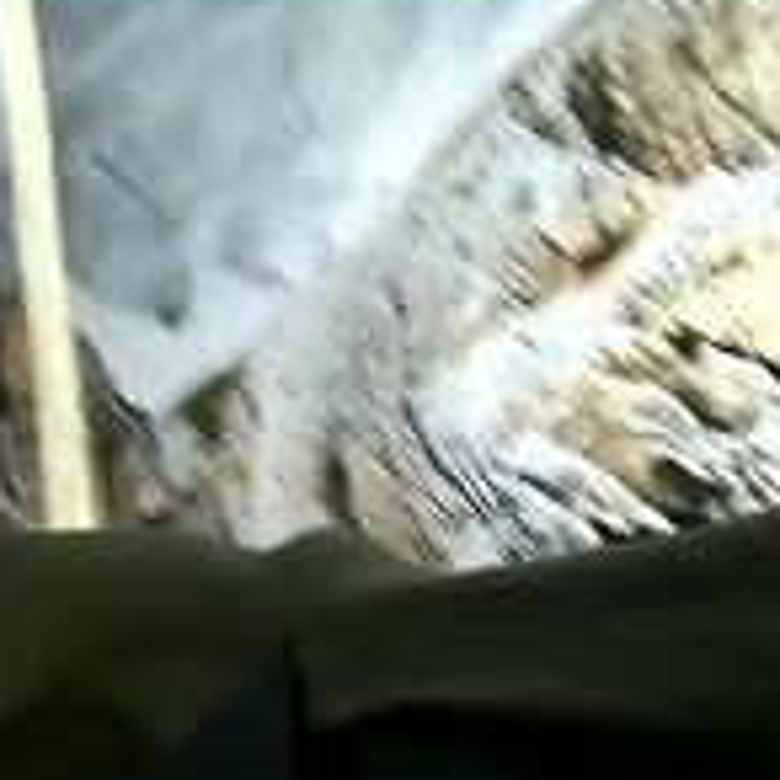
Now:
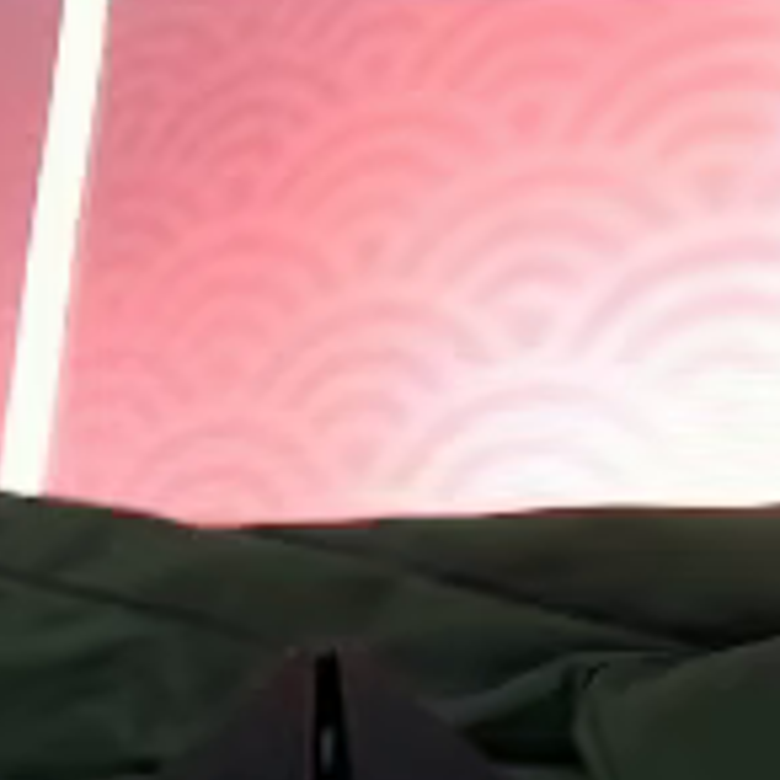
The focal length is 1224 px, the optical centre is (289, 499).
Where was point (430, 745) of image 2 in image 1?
on the gripper
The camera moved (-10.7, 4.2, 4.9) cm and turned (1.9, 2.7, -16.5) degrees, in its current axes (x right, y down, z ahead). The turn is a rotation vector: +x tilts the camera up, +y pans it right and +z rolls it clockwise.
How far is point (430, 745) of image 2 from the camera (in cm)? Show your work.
Match in image 1: it moves with the camera, so can't triangulate
Estimated depth ≈ 15.1 cm
